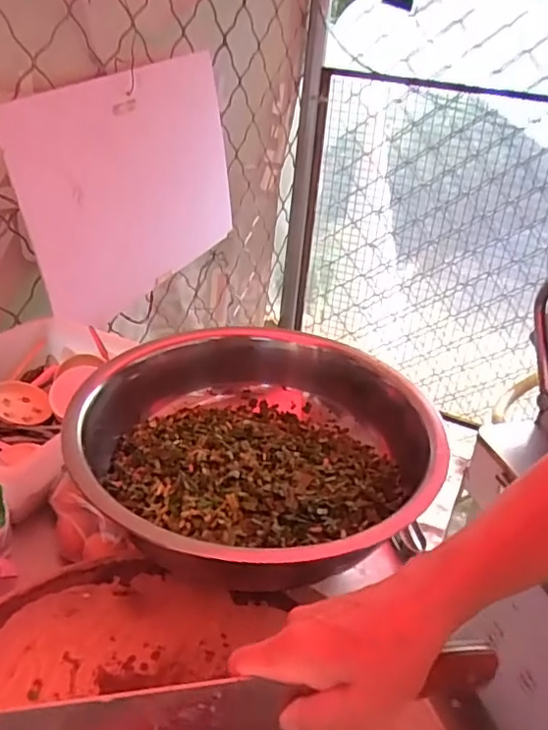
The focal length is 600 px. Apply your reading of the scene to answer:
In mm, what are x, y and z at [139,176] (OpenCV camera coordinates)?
(-276, -390, 1224)

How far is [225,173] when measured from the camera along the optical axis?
1444 millimetres

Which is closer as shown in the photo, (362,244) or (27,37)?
(27,37)

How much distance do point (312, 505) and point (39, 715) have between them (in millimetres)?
338

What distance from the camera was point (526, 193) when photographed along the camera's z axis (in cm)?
153.1

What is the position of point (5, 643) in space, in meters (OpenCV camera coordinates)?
(-0.241, 0.249, 0.547)

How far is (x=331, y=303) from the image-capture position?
6.454ft

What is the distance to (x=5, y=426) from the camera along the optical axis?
88.2 cm

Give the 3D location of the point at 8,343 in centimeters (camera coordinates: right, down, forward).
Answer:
(-46.3, -3.8, 104.6)

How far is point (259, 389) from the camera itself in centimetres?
83.7

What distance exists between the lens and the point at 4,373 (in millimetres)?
1065

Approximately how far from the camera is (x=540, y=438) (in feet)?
4.211

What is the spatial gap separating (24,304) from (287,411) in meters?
0.573

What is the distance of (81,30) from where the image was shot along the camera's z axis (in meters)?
1.020

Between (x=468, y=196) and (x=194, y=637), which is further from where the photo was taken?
(x=468, y=196)

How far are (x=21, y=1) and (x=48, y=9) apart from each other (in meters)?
0.051

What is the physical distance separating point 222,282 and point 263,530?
1144 mm

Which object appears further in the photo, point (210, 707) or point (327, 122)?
point (327, 122)

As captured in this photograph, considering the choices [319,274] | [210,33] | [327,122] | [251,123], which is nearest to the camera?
[210,33]

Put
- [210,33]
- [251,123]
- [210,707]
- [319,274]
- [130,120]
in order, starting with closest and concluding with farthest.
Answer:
1. [210,707]
2. [130,120]
3. [210,33]
4. [251,123]
5. [319,274]

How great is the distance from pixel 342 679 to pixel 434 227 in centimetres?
152.3

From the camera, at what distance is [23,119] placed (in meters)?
0.977

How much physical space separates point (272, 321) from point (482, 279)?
70.1 cm
